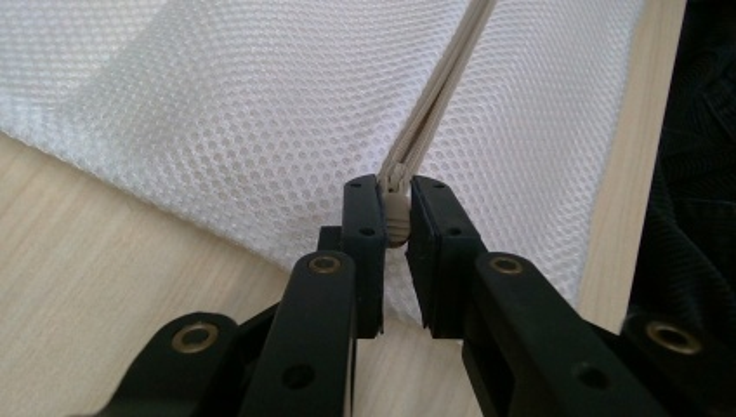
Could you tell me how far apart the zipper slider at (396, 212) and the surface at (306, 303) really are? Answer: Straight-line distance, the zipper slider at (396, 212) to the surface at (306, 303): 4.9 cm.
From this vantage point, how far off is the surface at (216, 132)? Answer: The surface at (216, 132) sits 13.3 cm from the camera.
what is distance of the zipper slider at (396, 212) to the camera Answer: In this image, the depth of the zipper slider at (396, 212) is roughly 10.7 cm.
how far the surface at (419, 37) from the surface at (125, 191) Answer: The estimated distance from the surface at (125, 191) to the surface at (419, 37) is 13.7 cm.
